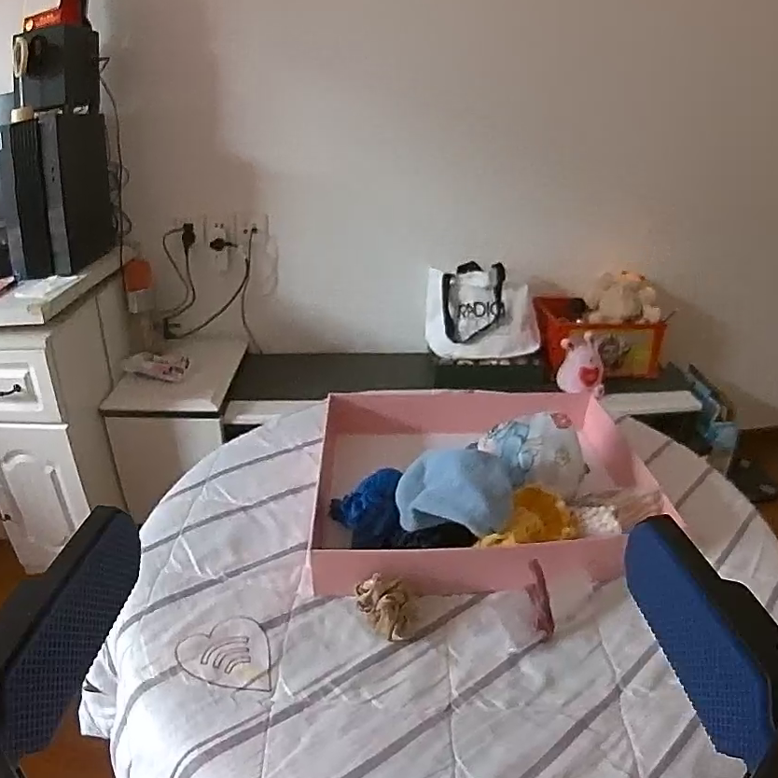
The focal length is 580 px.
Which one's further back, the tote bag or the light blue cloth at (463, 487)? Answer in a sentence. The tote bag is the farther one.
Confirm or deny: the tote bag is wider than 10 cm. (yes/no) yes
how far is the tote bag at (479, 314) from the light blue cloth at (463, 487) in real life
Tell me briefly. Roughly 113.5 cm in a straight line.
